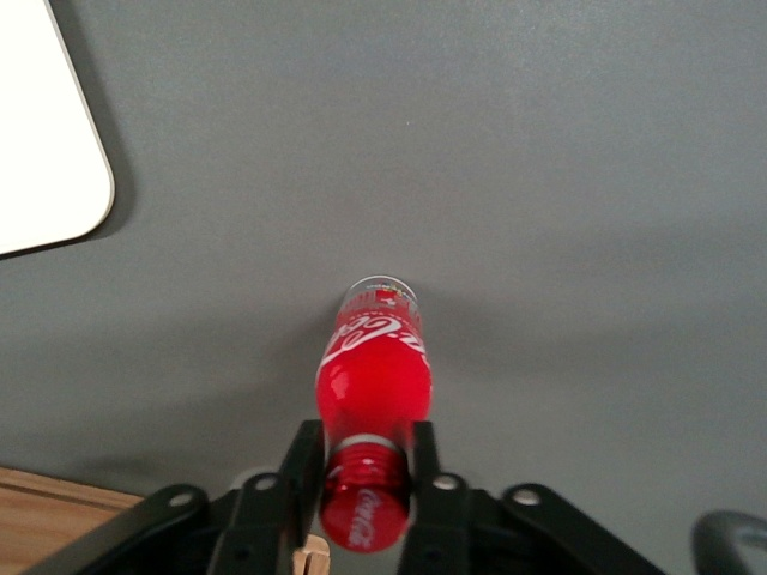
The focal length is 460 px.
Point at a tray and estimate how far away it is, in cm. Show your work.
Location: (48, 133)
Endpoints: (58, 25), (58, 246)
Span in the image = 246 - 25 = 221 px
Actual span ≈ 12.5 cm
Depth = focal length × actual span / span in the image = 460 × 12.5 / 221 = 26.0 cm
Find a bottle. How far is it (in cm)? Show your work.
Location: (374, 377)
Endpoints: (319, 415), (427, 415)
Span in the image = 427 - 319 = 108 px
Actual span ≈ 4.1 cm
Depth = focal length × actual span / span in the image = 460 × 4.1 / 108 = 17.5 cm
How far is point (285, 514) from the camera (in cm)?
10.6
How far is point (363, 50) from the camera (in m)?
0.266
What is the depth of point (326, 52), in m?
0.265
